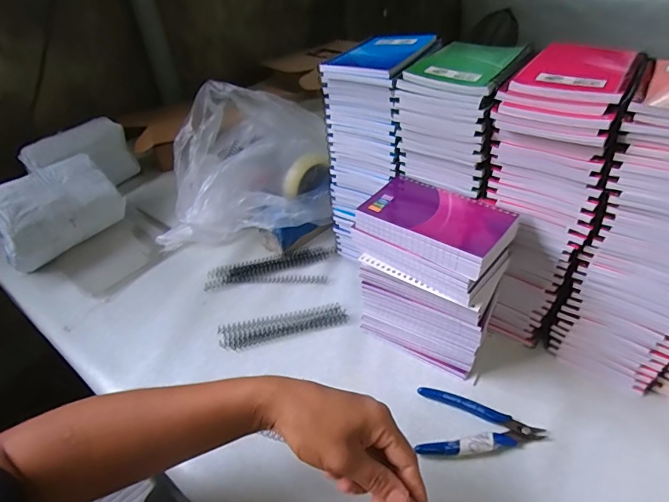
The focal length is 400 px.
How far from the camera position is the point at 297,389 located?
0.303 meters

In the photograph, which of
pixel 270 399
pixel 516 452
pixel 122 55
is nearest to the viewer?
pixel 270 399

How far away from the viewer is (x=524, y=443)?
403 millimetres

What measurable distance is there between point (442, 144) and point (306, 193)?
0.243 m

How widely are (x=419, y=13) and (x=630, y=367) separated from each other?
6.216 ft

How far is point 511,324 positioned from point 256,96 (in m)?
0.518

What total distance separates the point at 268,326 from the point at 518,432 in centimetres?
30.0

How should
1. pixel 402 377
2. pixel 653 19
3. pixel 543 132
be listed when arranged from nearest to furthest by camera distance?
pixel 543 132, pixel 402 377, pixel 653 19

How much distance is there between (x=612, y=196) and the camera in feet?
1.142

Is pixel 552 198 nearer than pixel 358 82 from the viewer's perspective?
Yes

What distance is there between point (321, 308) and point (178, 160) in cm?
33.6

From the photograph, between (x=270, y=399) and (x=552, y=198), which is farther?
(x=552, y=198)

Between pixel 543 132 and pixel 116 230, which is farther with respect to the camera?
pixel 116 230

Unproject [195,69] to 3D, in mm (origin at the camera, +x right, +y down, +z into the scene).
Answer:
(-406, -524, 1133)

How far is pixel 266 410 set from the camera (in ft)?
0.966

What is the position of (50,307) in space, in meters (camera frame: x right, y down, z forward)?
(-0.411, 0.082, 0.549)

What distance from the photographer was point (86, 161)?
0.639 meters

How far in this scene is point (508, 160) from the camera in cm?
38.3

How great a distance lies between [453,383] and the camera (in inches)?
17.90

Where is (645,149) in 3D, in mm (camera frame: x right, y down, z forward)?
(233, -77, 324)

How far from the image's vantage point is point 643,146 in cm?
32.4

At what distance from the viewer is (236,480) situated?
37.6cm

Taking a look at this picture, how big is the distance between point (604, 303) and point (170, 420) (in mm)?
407
